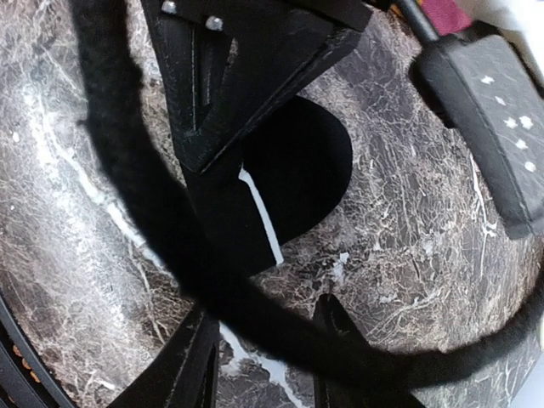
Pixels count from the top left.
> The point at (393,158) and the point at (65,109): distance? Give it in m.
Looks like 0.21 m.
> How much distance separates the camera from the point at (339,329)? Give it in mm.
Somewhere near 75 mm.
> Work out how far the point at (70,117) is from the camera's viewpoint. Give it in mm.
I'd estimate 129 mm.
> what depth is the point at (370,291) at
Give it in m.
Approximately 0.17 m.
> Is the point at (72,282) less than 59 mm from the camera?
no
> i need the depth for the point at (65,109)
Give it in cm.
It's roughly 13 cm from the lens.
